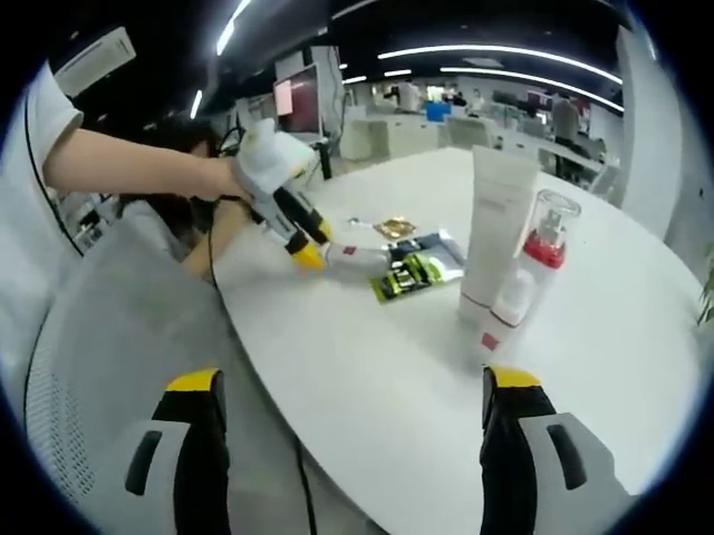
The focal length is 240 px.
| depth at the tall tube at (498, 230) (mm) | 177 |
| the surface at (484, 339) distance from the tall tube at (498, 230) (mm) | 95 |
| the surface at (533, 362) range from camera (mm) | 189 |
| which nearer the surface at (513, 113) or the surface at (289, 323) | surface at (289, 323) |
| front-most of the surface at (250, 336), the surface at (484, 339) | surface at (484, 339) |
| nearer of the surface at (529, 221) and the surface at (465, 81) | surface at (529, 221) |
